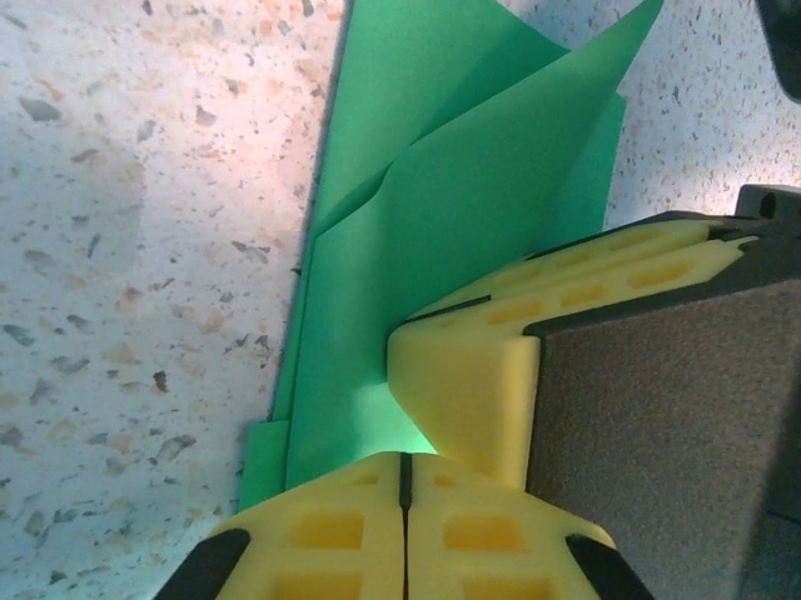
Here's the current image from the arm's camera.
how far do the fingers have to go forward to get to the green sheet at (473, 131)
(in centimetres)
4.3 centimetres
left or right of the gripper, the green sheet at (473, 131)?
right
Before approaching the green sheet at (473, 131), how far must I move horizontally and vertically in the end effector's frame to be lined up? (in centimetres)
right: 1.4 centimetres, up: 5.7 centimetres
